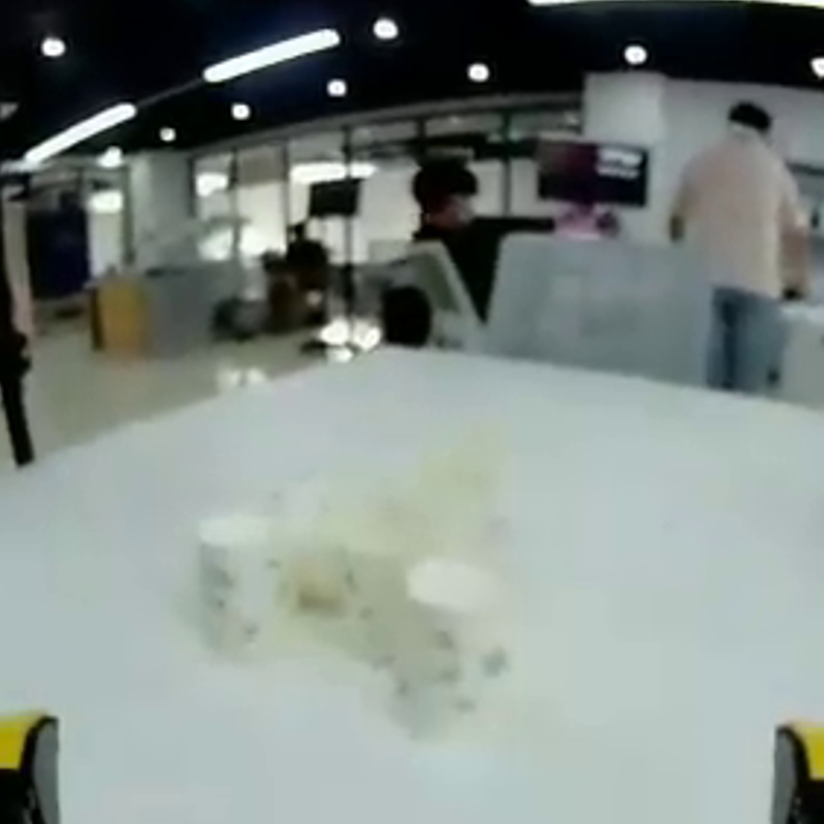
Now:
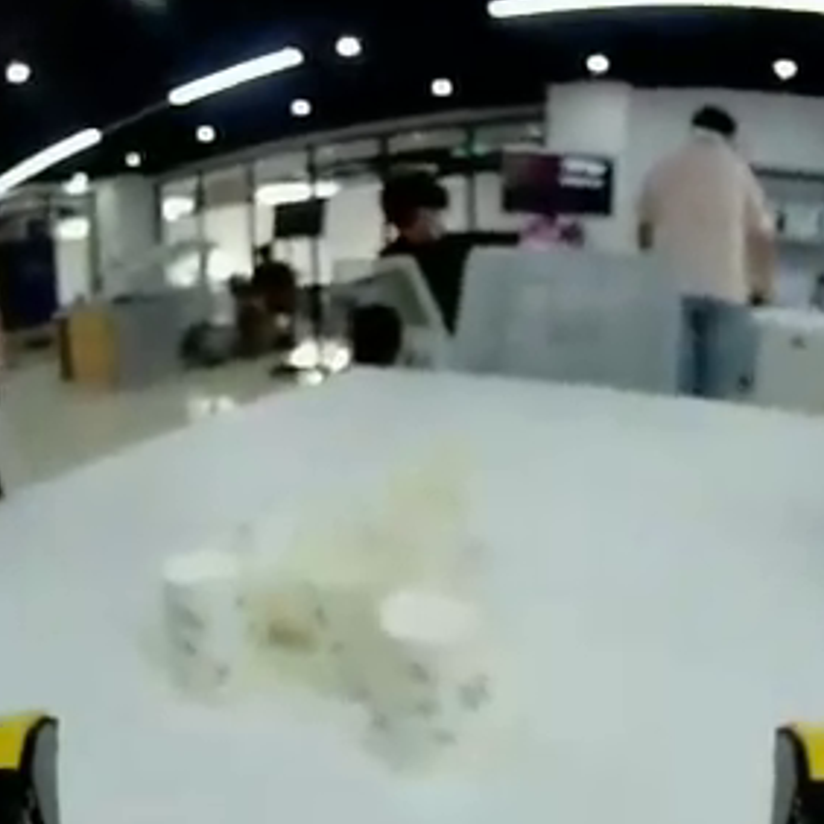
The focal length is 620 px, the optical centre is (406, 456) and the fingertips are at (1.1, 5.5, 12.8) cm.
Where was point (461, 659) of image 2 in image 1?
[484, 629]
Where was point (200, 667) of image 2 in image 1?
[230, 627]
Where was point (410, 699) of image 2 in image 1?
[434, 667]
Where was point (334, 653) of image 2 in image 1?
[363, 618]
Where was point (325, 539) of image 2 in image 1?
[354, 511]
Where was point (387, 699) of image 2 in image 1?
[411, 666]
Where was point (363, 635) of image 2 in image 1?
[392, 601]
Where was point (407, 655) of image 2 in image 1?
[434, 623]
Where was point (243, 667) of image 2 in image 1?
[274, 627]
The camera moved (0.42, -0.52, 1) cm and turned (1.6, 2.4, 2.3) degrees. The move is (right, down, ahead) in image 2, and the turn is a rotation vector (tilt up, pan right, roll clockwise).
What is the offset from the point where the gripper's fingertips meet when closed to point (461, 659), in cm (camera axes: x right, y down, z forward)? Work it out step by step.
In image 1: (484, 629)
Lens distortion: too large to triangulate
Depth ≈ 27.6 cm
Right of the camera ≈ 2.5 cm
Down from the camera ≈ 9.4 cm
Offset = (right, down, depth) − fingertips = (2.5, 9.4, 27.6) − (1.1, 5.5, 12.8) = (1.4, 3.9, 14.8) cm
Between the fingers? no
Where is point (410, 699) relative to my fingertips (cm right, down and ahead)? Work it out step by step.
In image 1: (434, 667)
Lens distortion: too large to triangulate
Depth ≈ 27.7 cm
Right of the camera ≈ 0.2 cm
Down from the camera ≈ 11.5 cm
Offset = (right, down, depth) − fingertips = (0.2, 11.5, 27.7) − (1.1, 5.5, 12.8) = (-0.9, 6.0, 14.9) cm
Between the fingers? no
